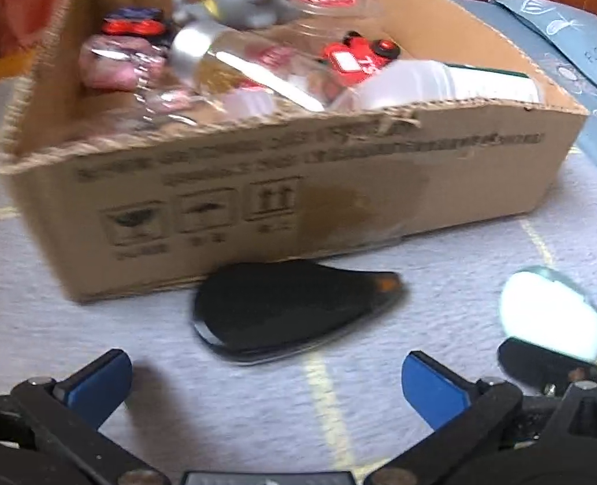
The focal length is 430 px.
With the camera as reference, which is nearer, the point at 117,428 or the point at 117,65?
the point at 117,428

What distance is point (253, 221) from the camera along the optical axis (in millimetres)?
158

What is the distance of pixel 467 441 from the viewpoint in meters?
0.069

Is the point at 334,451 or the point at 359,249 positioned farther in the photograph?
the point at 359,249

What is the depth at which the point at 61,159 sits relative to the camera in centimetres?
10.7

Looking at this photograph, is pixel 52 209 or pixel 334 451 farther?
pixel 334 451

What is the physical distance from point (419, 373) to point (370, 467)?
42mm

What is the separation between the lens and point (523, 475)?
54mm

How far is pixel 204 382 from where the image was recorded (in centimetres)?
15.2

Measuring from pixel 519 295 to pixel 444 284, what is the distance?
0.037 metres

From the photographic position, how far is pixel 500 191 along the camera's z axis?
19.8cm

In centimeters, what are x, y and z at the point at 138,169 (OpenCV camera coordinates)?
(-4.7, -2.2, 12.1)

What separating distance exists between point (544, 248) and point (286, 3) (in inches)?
8.45

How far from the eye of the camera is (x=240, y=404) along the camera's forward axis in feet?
0.489

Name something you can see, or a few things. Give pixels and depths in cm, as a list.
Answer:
- black fob (284, 310): 16.2 cm

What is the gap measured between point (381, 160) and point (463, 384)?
8.4 cm

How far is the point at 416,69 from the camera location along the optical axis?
0.162m

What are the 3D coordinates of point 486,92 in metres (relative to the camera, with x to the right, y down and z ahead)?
(0.083, -0.065, 0.168)
